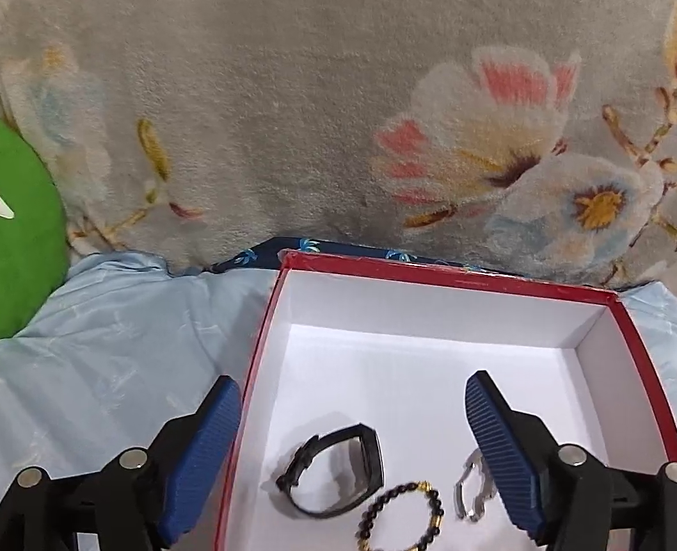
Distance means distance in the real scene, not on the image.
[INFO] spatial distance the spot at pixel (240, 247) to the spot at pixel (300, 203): 92 millimetres
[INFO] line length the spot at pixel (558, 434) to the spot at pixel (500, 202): 240 millimetres
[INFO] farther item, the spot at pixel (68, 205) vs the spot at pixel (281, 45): The spot at pixel (68, 205)
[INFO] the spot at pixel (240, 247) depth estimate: 436 millimetres
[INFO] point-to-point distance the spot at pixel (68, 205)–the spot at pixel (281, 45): 337 millimetres
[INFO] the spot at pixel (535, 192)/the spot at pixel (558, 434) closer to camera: The spot at pixel (558, 434)
